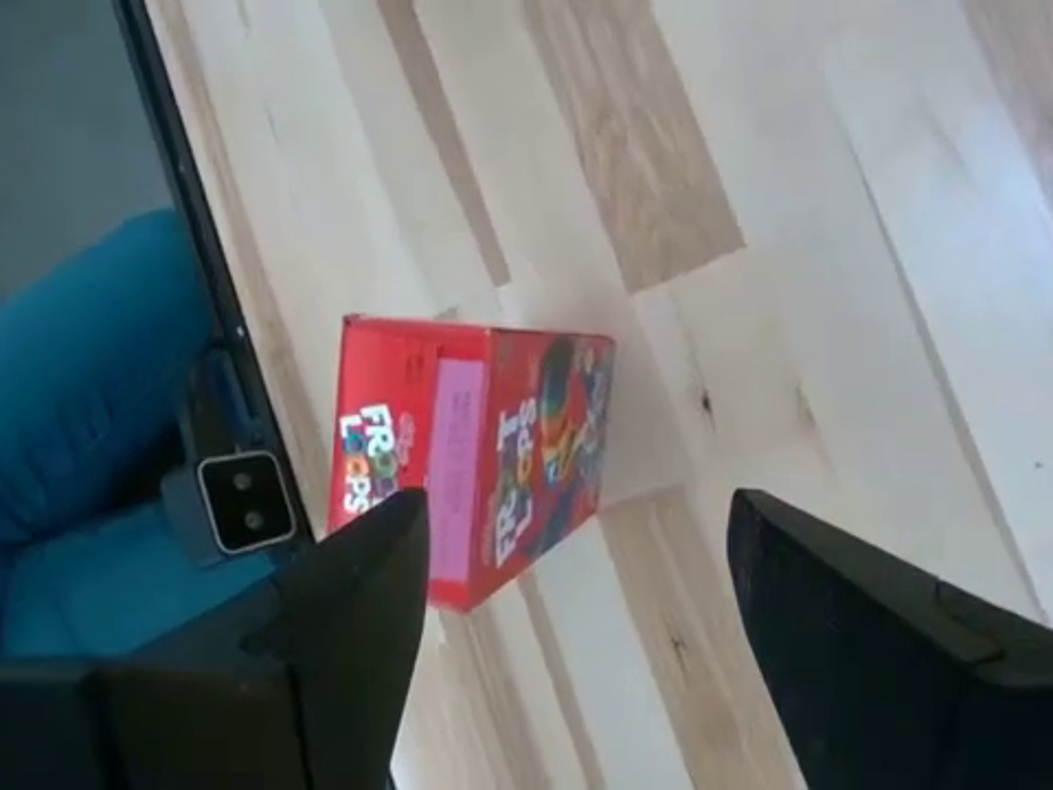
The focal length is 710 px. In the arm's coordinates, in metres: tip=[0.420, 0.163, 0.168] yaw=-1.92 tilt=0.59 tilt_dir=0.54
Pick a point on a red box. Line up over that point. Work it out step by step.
Red box: at (474, 459)
Going straight down, the gripper lands at: (763, 452)
Offset right in the image ≈ -0.049 m
Offset up in the image ≈ 0.005 m
Image right, in the arm's axes = (cos(yaw), sin(yaw)) = (cos(-1.92), sin(-1.92)) = (-0.342, -0.940)
Image up, in the arm's axes = (-sin(yaw), cos(yaw)) = (0.940, -0.342)
Move = offset right × image right + offset up × image up = -0.049 × (-0.342, -0.940) + 0.005 × (0.940, -0.342) = (0.021, 0.044) m
Goal = tip + move = (0.420, 0.163) + (0.021, 0.044) = (0.441, 0.207) m
Distance to move = √(0.021² + 0.044²) = 0.049 m
Already lined up (within 0.02 m)? 0.049 ≥ 0.02, so no
